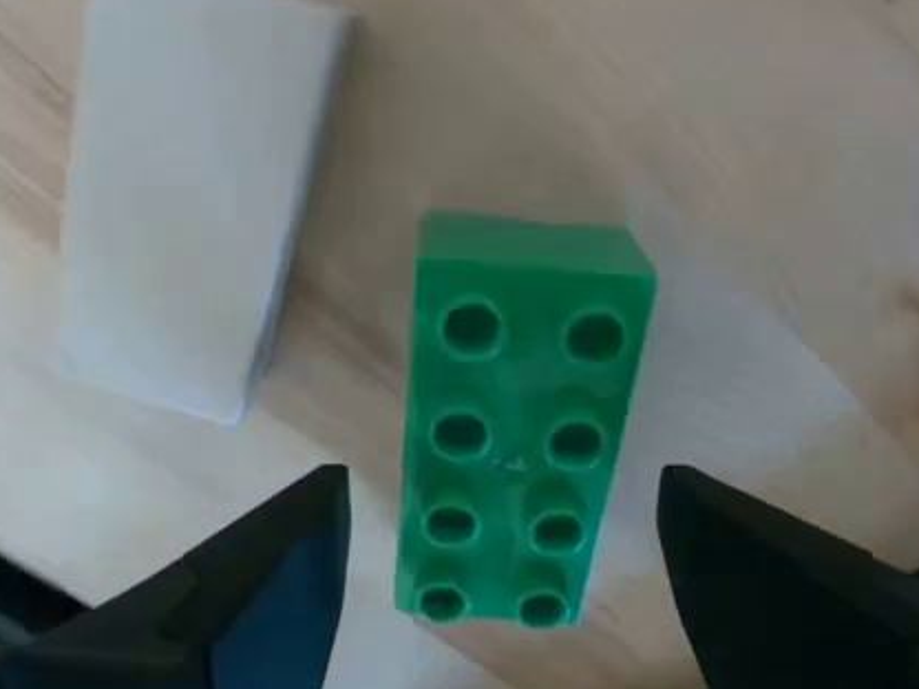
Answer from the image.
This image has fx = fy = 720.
(1) To come at the tan block at (195, 217) from its side facing away from the gripper, should you approach it from its right or left, in the camera's view?
Solution: Left.
(2) If this image were projected onto a thin screen and watched from behind the screen, would the tan block at (195, 217) appear to the left or right of the green eight-stud brick at (526, 451)?
Solution: Right.
